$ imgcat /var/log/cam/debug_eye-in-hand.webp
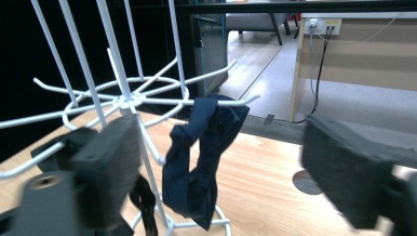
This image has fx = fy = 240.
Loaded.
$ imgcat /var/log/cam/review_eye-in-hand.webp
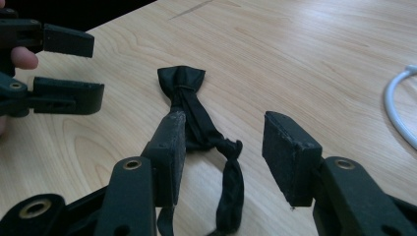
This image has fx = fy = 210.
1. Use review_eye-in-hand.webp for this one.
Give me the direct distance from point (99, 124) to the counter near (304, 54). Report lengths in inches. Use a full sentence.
The Euclidean distance from point (99, 124) to the counter near (304, 54) measures 8.6 inches.
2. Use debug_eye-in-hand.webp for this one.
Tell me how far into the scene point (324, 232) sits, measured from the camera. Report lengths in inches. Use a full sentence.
Point (324, 232) has a depth from the camera of 11.6 inches.
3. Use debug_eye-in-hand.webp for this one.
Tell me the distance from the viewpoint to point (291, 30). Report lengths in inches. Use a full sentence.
Seen from the camera, point (291, 30) lies at a depth of 140.1 inches.
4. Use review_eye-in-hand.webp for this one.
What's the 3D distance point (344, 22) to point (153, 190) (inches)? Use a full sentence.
The estimated distance from point (153, 190) to point (344, 22) is 12.3 inches.
